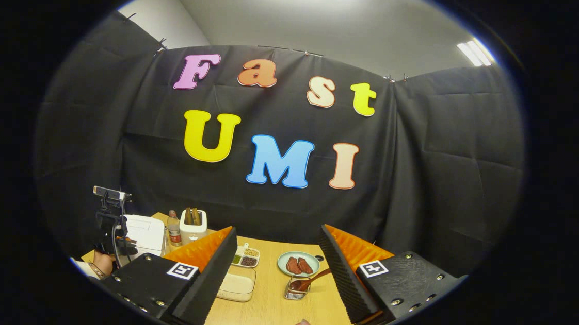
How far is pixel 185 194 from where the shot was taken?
795 mm

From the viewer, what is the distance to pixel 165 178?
2.457ft

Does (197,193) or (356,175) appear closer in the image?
(197,193)

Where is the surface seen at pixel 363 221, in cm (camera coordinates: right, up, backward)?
(47.1, -42.0, -90.8)

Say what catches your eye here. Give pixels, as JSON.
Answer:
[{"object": "chopstick holder", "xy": [296, 293]}]

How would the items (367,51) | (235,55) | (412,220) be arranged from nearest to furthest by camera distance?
(412,220)
(235,55)
(367,51)

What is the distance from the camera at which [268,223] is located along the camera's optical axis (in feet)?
2.94

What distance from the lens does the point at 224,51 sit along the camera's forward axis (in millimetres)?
786

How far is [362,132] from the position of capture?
96.1cm

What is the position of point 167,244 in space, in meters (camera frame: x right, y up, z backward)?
(-0.473, -0.377, -0.446)

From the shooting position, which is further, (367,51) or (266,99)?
(367,51)

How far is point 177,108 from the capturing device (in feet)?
2.41

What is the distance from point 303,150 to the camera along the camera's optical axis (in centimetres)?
90.4

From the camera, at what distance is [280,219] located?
90.5 centimetres

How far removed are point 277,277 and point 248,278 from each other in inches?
4.71

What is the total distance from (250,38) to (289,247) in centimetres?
318.7

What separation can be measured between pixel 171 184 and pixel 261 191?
0.54 m

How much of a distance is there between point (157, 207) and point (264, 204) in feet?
2.24
